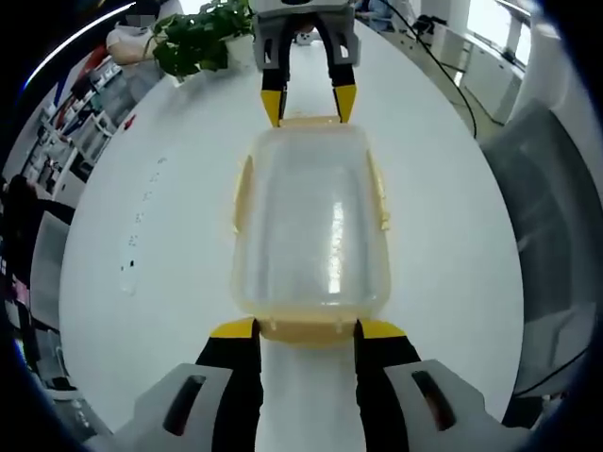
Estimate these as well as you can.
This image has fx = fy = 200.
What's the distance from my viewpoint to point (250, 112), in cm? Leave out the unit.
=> 32.9
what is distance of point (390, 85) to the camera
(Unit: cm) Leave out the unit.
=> 32.1
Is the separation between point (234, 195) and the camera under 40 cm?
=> yep
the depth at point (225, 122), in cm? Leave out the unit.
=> 33.0
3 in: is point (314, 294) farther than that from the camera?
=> yep
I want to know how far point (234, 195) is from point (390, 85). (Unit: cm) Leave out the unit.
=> 38.8
